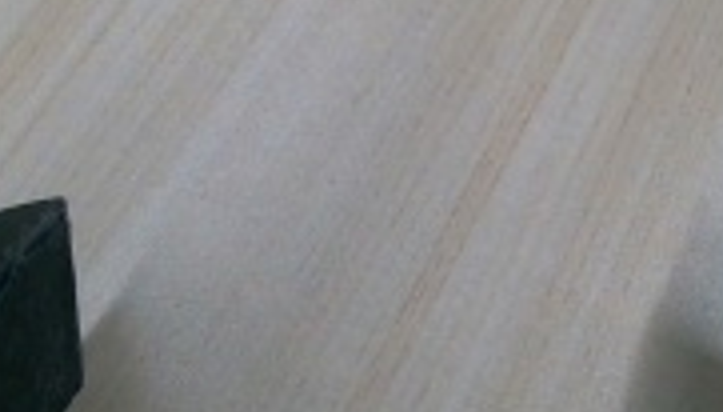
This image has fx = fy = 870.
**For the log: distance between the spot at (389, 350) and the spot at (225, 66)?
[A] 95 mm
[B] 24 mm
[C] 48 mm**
[C]

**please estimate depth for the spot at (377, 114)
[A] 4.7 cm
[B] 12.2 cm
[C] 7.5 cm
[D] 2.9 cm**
[B]

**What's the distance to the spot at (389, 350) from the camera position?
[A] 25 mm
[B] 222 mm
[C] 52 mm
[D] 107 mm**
[D]

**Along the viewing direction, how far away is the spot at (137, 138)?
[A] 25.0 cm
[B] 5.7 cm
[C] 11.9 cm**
[C]

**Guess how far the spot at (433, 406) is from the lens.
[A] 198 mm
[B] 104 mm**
[B]

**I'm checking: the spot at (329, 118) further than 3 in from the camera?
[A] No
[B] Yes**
[B]

